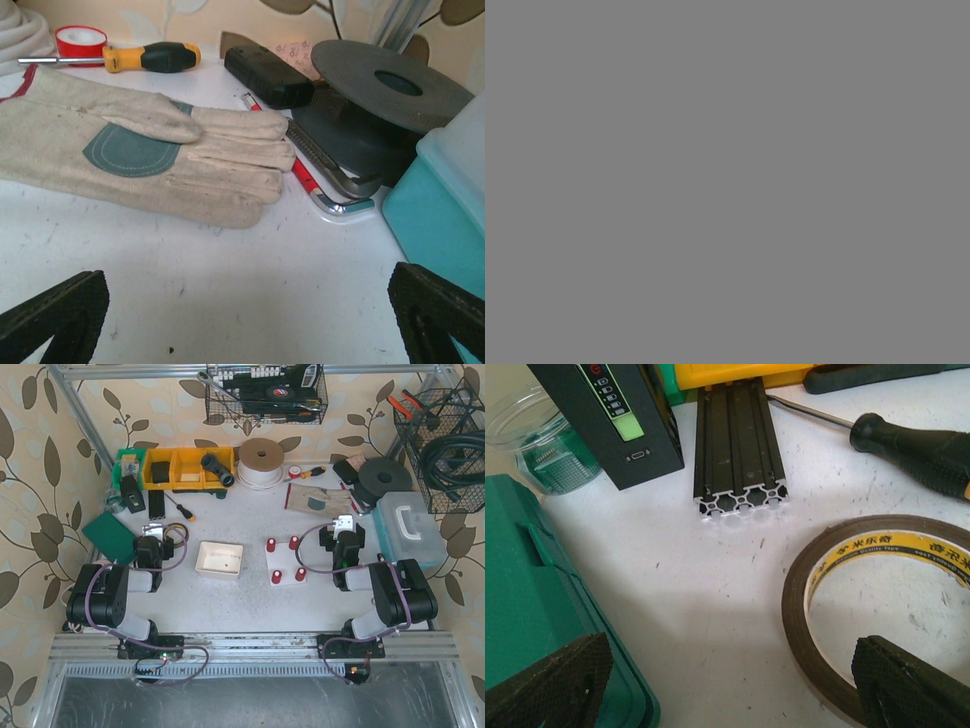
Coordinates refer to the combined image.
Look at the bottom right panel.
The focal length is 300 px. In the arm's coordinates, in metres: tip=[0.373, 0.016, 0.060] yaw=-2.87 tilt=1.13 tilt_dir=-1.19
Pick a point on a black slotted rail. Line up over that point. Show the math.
Black slotted rail: at (739, 447)
Spot straight below the gripper: (761, 691)
Offset right in the image: about -0.003 m
Offset up in the image: about 0.159 m
Image right, in the arm's axes = (cos(yaw), sin(yaw)) = (cos(-2.87), sin(-2.87)) = (-0.963, -0.268)
Image up, in the arm's axes = (-sin(yaw), cos(yaw)) = (0.268, -0.963)
Move = offset right * image right + offset up * image up = -0.003 * (-0.963, -0.268) + 0.159 * (0.268, -0.963) = (0.046, -0.152) m
New position = tip + move = (0.373, 0.016) + (0.046, -0.152) = (0.419, -0.136) m
Distance to move = sqrt(0.046^2 + (-0.152)^2) = 0.159 m
Lined up before the move (within 0.02 m)? 0.159 >= 0.02, so no
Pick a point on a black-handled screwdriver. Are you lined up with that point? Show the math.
Black-handled screwdriver: at (918, 447)
Spot straight below the gripper: (761, 691)
Offset right in the image: about 0.102 m
Offset up in the image: about 0.116 m
Image right, in the arm's axes = (cos(yaw), sin(yaw)) = (cos(-2.87), sin(-2.87)) = (-0.963, -0.268)
Image up, in the arm's axes = (-sin(yaw), cos(yaw)) = (0.268, -0.963)
Move = offset right * image right + offset up * image up = 0.102 * (-0.963, -0.268) + 0.116 * (0.268, -0.963) = (-0.067, -0.139) m
New position = tip + move = (0.373, 0.016) + (-0.067, -0.139) = (0.306, -0.123) m
Distance to move = sqrt((-0.067)^2 + (-0.139)^2) = 0.154 m
Lined up (within 0.02 m)? 0.154 >= 0.02, so no
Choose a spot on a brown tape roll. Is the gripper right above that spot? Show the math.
Brown tape roll: at (886, 537)
Spot straight below the gripper: (761, 691)
Offset right in the image: about 0.071 m
Offset up in the image: about 0.063 m
Image right, in the arm's axes = (cos(yaw), sin(yaw)) = (cos(-2.87), sin(-2.87)) = (-0.963, -0.268)
Image up, in the arm's axes = (-sin(yaw), cos(yaw)) = (0.268, -0.963)
Move = offset right * image right + offset up * image up = 0.071 * (-0.963, -0.268) + 0.063 * (0.268, -0.963) = (-0.051, -0.080) m
New position = tip + move = (0.373, 0.016) + (-0.051, -0.080) = (0.322, -0.064) m
Distance to move = sqrt((-0.051)^2 + (-0.080)^2) = 0.095 m
Lined up (within 0.02 m)? 0.095 >= 0.02, so no
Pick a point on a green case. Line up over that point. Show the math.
Green case: at (531, 614)
Spot straight below the gripper: (761, 691)
Offset right in the image: about -0.098 m
Offset up in the image: about 0.027 m
Image right, in the arm's axes = (cos(yaw), sin(yaw)) = (cos(-2.87), sin(-2.87)) = (-0.963, -0.268)
Image up, in the arm's axes = (-sin(yaw), cos(yaw)) = (0.268, -0.963)
Move = offset right * image right + offset up * image up = -0.098 * (-0.963, -0.268) + 0.027 * (0.268, -0.963) = (0.102, 0.000) m
New position = tip + move = (0.373, 0.016) + (0.102, 0.000) = (0.475, 0.016) m
Distance to move = sqrt(0.102^2 + 0.000^2) = 0.102 m
Lined up before the move (within 0.02 m)? 0.102 >= 0.02, so no
